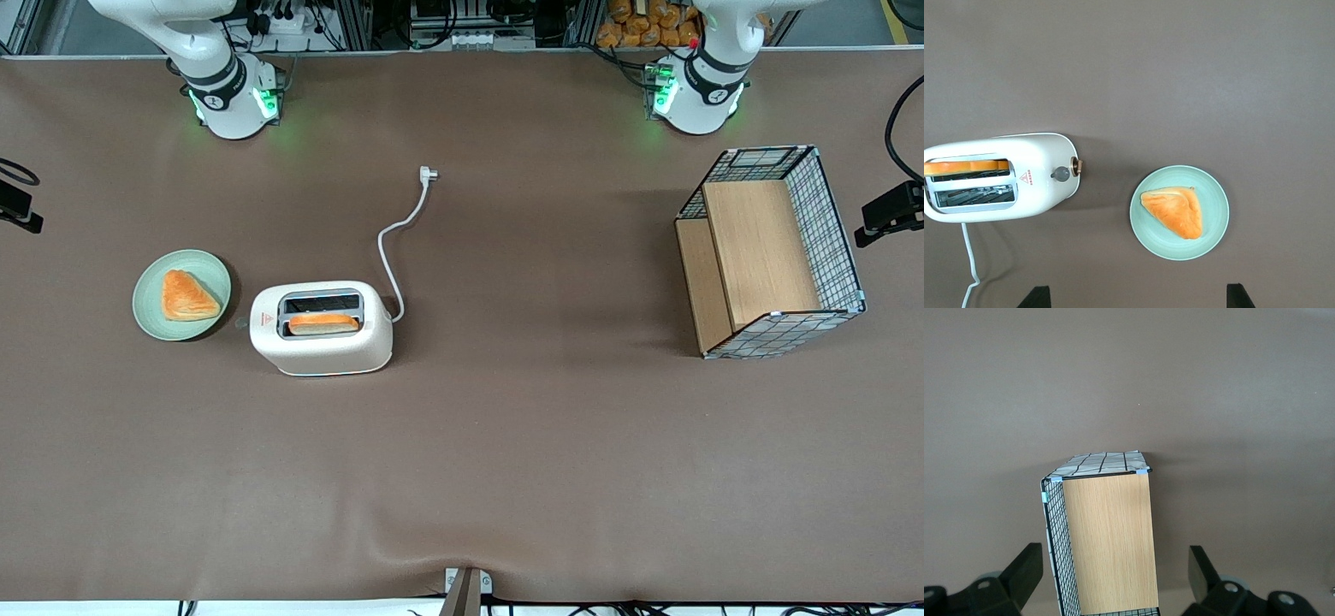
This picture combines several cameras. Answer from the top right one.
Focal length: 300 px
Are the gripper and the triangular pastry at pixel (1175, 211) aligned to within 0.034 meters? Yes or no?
no
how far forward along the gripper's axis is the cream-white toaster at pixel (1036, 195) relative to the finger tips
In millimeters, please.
Estimated 307 millimeters.
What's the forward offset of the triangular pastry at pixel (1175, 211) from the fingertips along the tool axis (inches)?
About 16.4 inches along the axis.
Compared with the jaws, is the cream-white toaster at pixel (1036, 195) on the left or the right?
Left!
